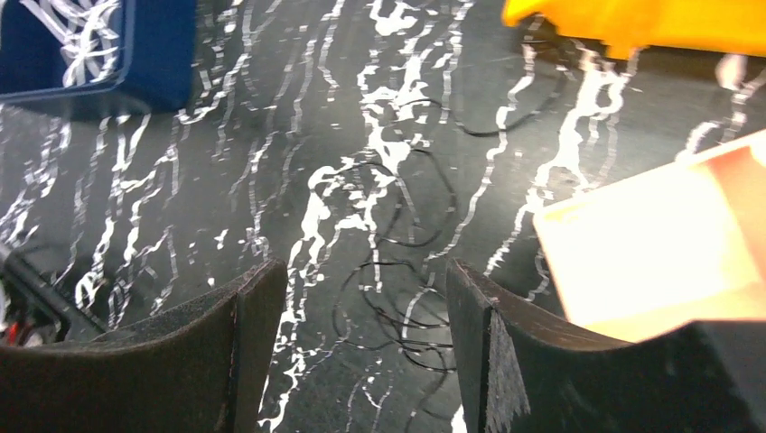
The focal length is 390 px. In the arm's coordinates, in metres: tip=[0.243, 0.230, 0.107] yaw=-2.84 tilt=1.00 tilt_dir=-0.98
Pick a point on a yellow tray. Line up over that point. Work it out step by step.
Yellow tray: at (700, 24)
Going straight down, the gripper lands at: (432, 259)
Error right in the image ≈ 0.126 m
Error up in the image ≈ 0.097 m
Image right, in the arm's axes = (cos(yaw), sin(yaw)) = (cos(-2.84), sin(-2.84)) = (-0.955, -0.297)
Image up, in the arm's axes = (-sin(yaw), cos(yaw)) = (0.297, -0.955)
Move = error right * image right + error up * image up = 0.126 * (-0.955, -0.297) + 0.097 * (0.297, -0.955) = (-0.092, -0.130) m
New position = tip + move = (0.243, 0.230) + (-0.092, -0.130) = (0.151, 0.100) m
Length of the move = sqrt((-0.092)^2 + (-0.130)^2) = 0.159 m
Lined up already (within 0.02 m)? 0.159 >= 0.02, so no
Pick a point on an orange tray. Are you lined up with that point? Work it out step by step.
Orange tray: at (652, 243)
Going straight down, the gripper lands at: (432, 259)
Error right in the image ≈ 0.112 m
Error up in the image ≈ 0.008 m
Image right, in the arm's axes = (cos(yaw), sin(yaw)) = (cos(-2.84), sin(-2.84)) = (-0.955, -0.297)
Image up, in the arm's axes = (-sin(yaw), cos(yaw)) = (0.297, -0.955)
Move = error right * image right + error up * image up = 0.112 * (-0.955, -0.297) + 0.008 * (0.297, -0.955) = (-0.105, -0.041) m
New position = tip + move = (0.243, 0.230) + (-0.105, -0.041) = (0.138, 0.189) m
Length of the move = sqrt((-0.105)^2 + (-0.041)^2) = 0.113 m
Lined up (within 0.02 m)? 0.113 >= 0.02, so no
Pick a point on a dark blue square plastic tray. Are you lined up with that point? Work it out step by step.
Dark blue square plastic tray: at (147, 87)
Going straight down, the gripper lands at: (432, 259)
Error right in the image ≈ -0.202 m
Error up in the image ≈ 0.126 m
Image right, in the arm's axes = (cos(yaw), sin(yaw)) = (cos(-2.84), sin(-2.84)) = (-0.955, -0.297)
Image up, in the arm's axes = (-sin(yaw), cos(yaw)) = (0.297, -0.955)
Move = error right * image right + error up * image up = -0.202 * (-0.955, -0.297) + 0.126 * (0.297, -0.955) = (0.230, -0.060) m
New position = tip + move = (0.243, 0.230) + (0.230, -0.060) = (0.473, 0.170) m
Length of the move = sqrt(0.230^2 + (-0.060)^2) = 0.238 m
Lined up (within 0.02 m)? 0.238 >= 0.02, so no
